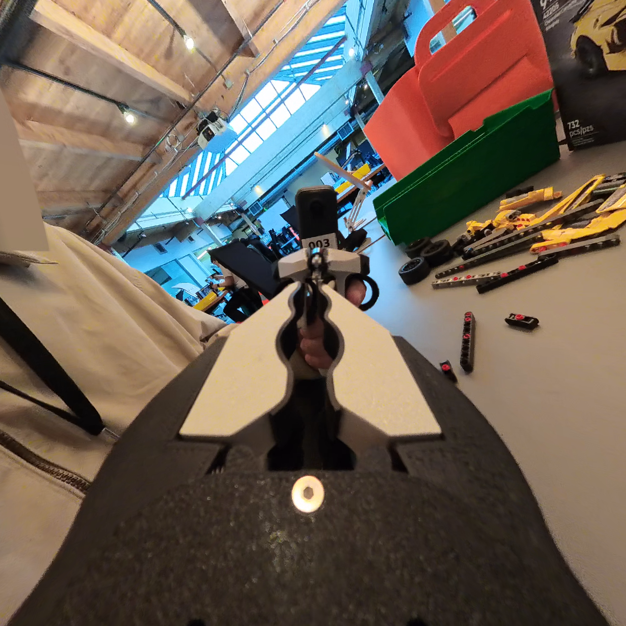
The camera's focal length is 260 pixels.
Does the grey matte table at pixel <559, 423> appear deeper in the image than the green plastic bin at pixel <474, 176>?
No
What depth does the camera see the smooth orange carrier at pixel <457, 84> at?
~22.0 inches
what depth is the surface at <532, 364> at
~7.5 inches
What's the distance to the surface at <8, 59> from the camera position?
~92.0 inches
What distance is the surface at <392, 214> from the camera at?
~18.9 inches
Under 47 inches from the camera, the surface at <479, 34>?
Yes
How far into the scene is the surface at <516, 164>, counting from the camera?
~17.0 inches
